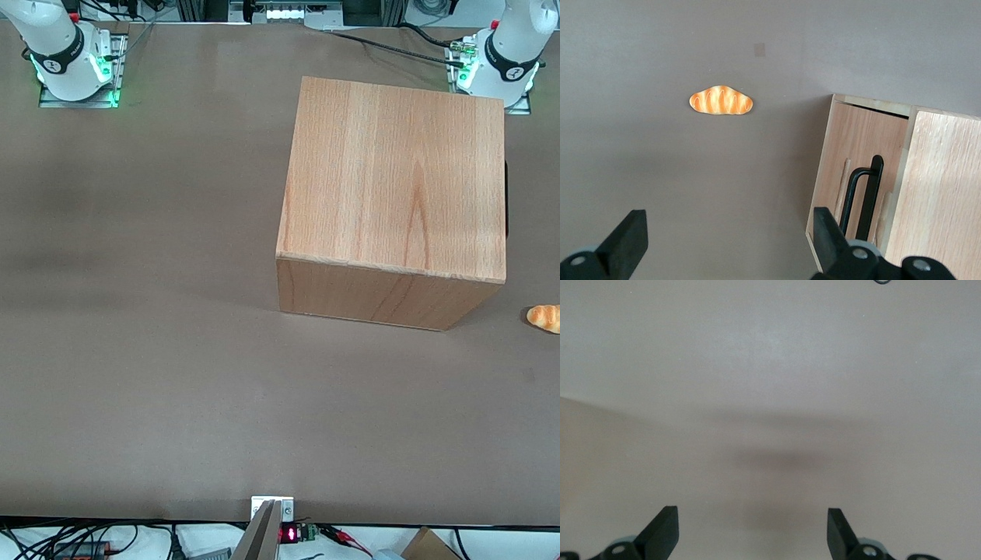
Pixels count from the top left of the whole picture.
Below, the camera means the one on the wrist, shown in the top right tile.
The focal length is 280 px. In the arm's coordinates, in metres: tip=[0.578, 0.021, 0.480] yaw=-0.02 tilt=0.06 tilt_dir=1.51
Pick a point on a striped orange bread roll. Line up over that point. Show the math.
Striped orange bread roll: pixel (720, 101)
Where the gripper would land: (742, 110)
Error right in the picture ≈ -0.045 m
Error up in the picture ≈ 0.020 m
Picture right, in the arm's axes = (cos(yaw), sin(yaw)) = (cos(-0.02), sin(-0.02)) = (1.000, -0.020)
Picture up, in the arm's axes = (-sin(yaw), cos(yaw)) = (0.020, 1.000)
Move = error right × picture right + error up × picture up = -0.045 × (1.000, -0.020) + 0.020 × (0.020, 1.000) = (-0.045, 0.021) m
New position = tip + move = (0.578, 0.021) + (-0.045, 0.021) = (0.533, 0.042) m
Distance to move = √((-0.045)² + 0.021²) = 0.050 m
Lined up to begin with (within 0.02 m)? 0.050 ≥ 0.02, so no
